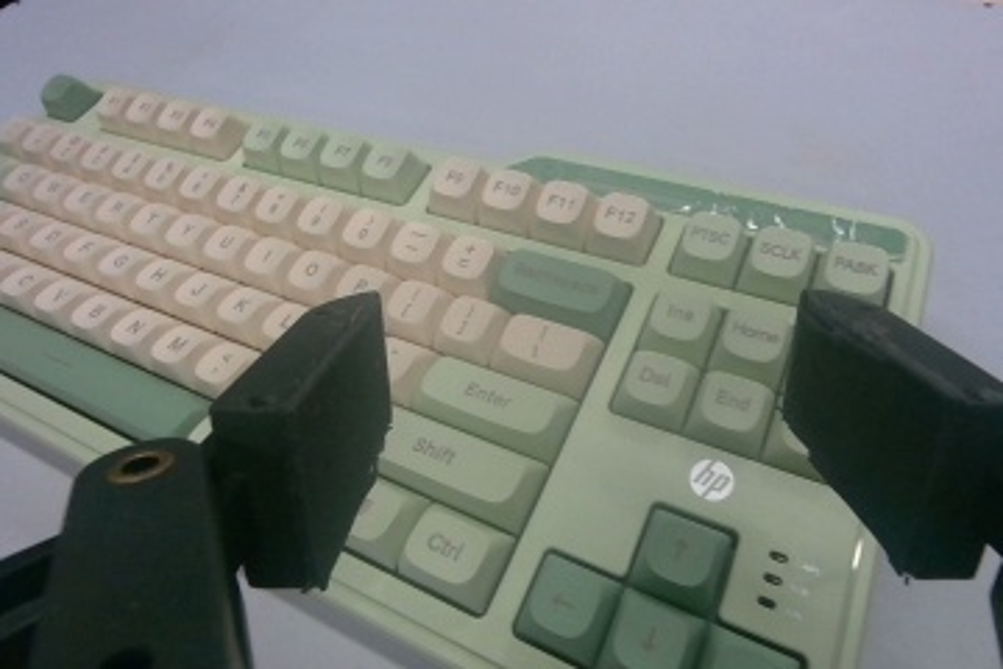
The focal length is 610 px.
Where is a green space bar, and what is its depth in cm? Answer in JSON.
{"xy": [126, 397], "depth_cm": 17.4}
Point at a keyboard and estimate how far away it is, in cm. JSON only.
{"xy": [605, 525], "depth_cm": 14.0}
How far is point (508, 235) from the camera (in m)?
0.192
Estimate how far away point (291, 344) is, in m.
0.082
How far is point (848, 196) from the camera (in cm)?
22.5
